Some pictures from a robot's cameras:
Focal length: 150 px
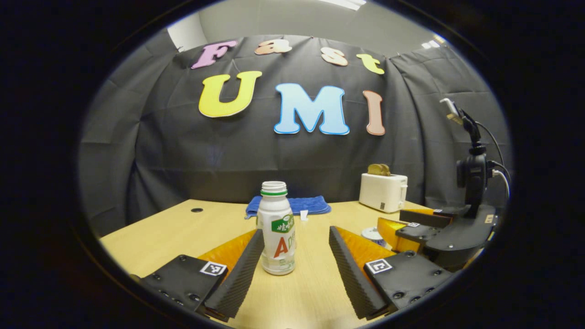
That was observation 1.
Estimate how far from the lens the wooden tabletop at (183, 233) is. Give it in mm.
312 mm.

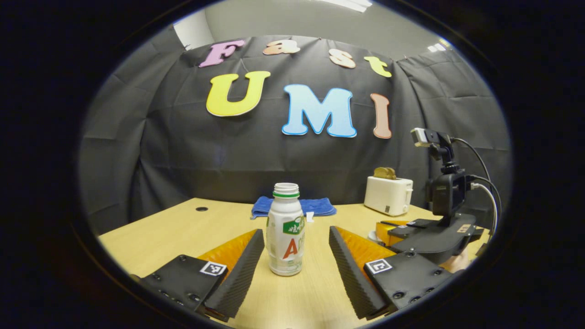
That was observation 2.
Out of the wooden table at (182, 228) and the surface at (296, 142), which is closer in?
The wooden table at (182, 228).

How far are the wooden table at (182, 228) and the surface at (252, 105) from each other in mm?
697 mm.

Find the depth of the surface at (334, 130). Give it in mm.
678 mm.

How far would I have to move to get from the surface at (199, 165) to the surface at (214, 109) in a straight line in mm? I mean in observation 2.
359 mm.

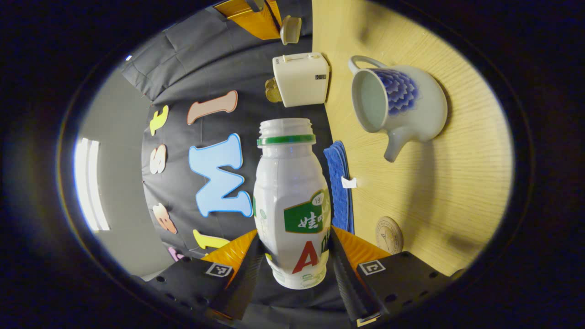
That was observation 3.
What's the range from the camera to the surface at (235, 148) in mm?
558 mm.

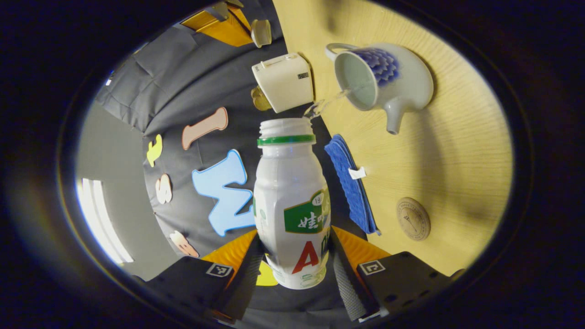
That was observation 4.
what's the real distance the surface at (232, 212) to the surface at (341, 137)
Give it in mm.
549 mm.

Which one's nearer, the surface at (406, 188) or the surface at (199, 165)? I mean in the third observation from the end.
The surface at (406, 188).

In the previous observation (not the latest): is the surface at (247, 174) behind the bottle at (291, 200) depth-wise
Yes.

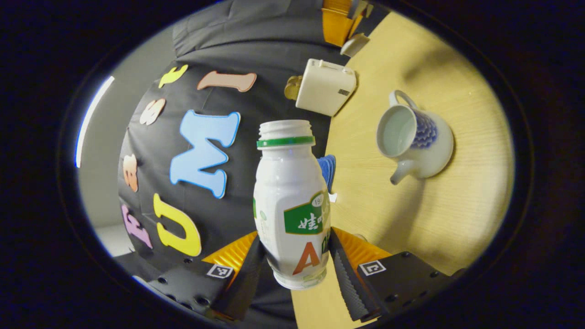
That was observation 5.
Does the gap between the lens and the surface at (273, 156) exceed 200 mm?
No.

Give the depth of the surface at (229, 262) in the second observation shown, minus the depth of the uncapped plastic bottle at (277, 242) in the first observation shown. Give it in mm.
-119 mm.

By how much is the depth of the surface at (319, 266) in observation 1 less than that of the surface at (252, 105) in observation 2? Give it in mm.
442 mm.

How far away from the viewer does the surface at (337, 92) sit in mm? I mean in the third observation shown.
342 mm.

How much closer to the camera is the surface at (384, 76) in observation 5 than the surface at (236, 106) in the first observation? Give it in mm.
459 mm.

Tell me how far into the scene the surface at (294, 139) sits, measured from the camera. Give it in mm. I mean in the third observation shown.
86 mm.

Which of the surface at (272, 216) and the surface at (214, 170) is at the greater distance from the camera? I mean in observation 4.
The surface at (214, 170).

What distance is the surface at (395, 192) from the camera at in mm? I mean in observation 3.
178 mm.

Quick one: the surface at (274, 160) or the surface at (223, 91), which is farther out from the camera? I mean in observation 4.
The surface at (223, 91).

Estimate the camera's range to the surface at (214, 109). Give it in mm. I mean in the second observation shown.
670 mm.

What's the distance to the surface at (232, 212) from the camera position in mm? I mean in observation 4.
578 mm.

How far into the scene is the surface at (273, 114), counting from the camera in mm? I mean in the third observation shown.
551 mm.

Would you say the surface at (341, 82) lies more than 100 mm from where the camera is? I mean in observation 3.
Yes.

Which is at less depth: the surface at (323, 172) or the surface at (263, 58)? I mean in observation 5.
The surface at (323, 172).

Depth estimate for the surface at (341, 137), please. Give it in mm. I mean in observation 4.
404 mm.

